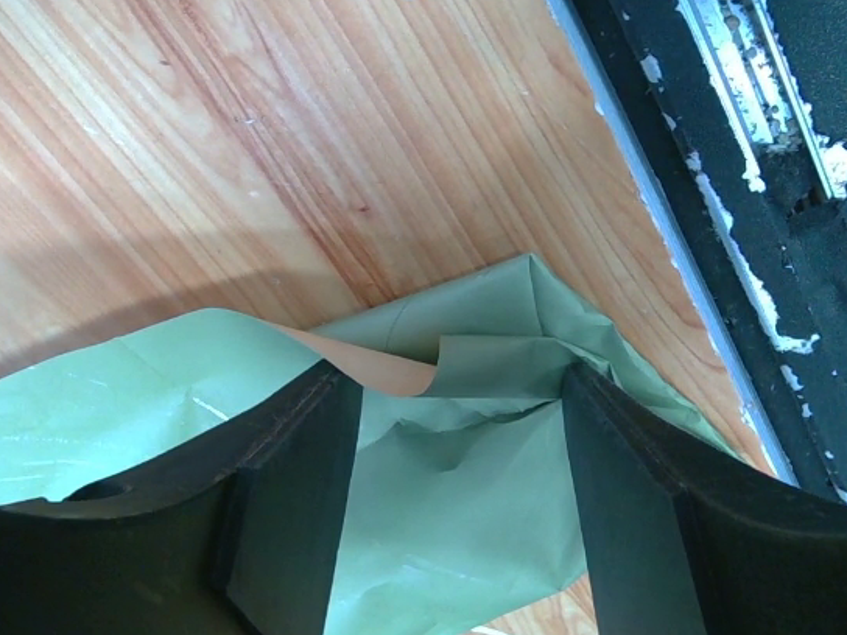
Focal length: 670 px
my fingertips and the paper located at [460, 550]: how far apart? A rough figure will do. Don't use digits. five centimetres
